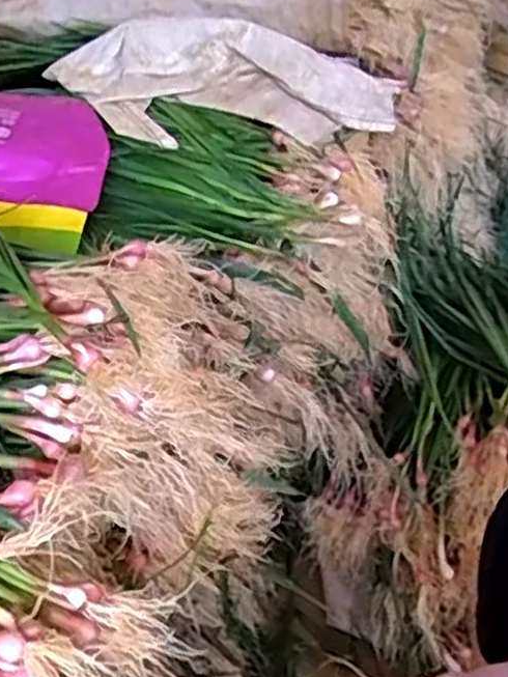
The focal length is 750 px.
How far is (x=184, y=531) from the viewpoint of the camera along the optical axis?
24.55 inches

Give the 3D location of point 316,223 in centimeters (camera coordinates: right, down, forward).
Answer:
(6.6, -12.2, 79.0)

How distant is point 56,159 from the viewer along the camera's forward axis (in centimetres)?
77.7

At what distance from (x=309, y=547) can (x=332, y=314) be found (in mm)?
291

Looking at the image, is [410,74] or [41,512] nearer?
[41,512]

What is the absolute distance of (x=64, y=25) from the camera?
95.5 centimetres

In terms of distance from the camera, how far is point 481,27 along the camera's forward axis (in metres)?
1.015

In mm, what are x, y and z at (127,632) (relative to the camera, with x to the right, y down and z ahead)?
(-78, 181, 482)

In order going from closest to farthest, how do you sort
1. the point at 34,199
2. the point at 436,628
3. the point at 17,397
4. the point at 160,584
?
the point at 17,397 → the point at 160,584 → the point at 34,199 → the point at 436,628

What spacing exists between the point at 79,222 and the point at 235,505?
0.308 m

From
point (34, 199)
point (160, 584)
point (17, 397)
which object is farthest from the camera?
point (34, 199)

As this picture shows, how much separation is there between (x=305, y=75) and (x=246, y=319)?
0.299 metres

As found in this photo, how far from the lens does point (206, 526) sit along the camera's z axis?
0.634 metres

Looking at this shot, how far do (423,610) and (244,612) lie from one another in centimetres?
19.2

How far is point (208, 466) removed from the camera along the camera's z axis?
2.088ft

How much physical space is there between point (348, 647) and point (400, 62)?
668mm

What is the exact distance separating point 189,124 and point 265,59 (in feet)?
0.402

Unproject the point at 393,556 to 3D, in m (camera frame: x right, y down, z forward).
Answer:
(0.155, 0.241, 0.854)

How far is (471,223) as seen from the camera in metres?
1.315

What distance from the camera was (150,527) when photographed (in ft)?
1.988

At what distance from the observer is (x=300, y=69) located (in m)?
0.844

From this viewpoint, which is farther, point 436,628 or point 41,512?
point 436,628
